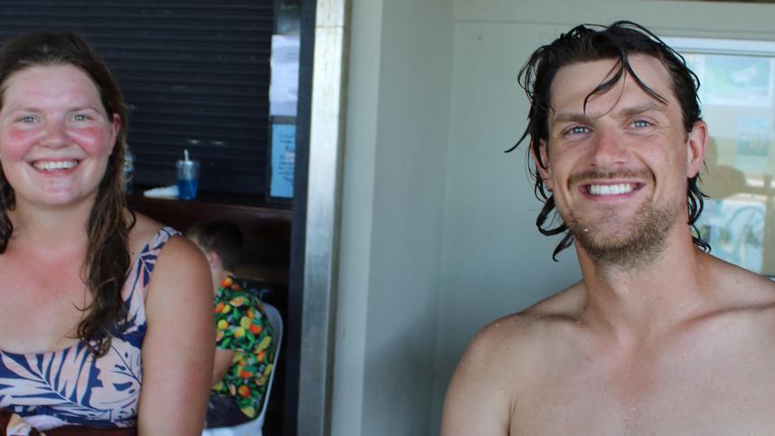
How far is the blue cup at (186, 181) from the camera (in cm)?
488.7
